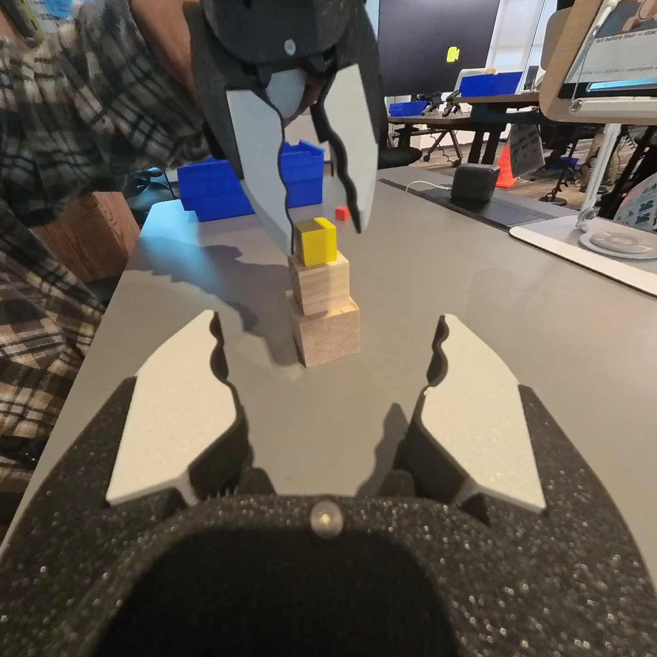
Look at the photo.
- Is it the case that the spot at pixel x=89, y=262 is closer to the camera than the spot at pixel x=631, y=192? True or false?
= true
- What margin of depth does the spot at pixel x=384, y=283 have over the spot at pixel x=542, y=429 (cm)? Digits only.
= 27.5
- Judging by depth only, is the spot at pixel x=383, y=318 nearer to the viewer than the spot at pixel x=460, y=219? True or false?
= true
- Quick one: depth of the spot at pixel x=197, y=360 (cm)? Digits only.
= 9.1
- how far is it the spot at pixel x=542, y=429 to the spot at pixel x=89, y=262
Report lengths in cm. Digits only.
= 99.4
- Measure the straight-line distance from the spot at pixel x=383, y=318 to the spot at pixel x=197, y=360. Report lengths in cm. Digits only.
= 22.6
